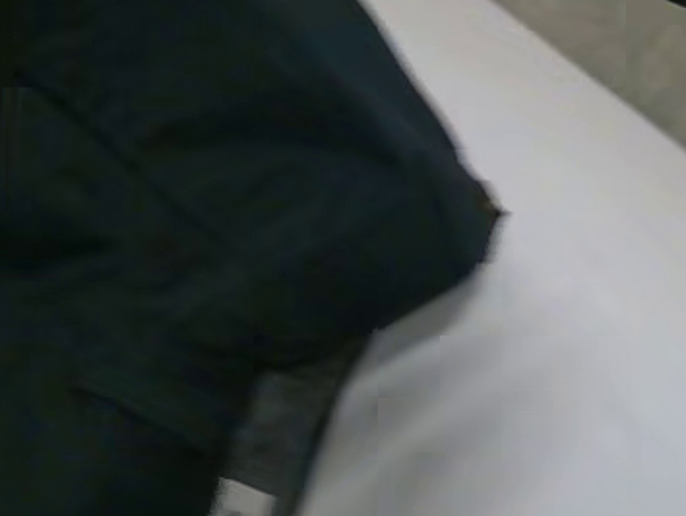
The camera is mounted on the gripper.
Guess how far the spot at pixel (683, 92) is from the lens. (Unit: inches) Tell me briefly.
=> 24.7 inches, roughly.
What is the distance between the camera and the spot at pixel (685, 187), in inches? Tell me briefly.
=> Roughly 23.1 inches from the viewpoint.
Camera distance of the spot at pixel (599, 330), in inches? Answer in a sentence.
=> Its depth is about 15.6 inches.
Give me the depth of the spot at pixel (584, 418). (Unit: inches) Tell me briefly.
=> 13.7 inches, roughly.
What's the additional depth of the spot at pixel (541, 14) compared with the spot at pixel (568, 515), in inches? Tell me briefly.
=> Looks like 15.3 inches.
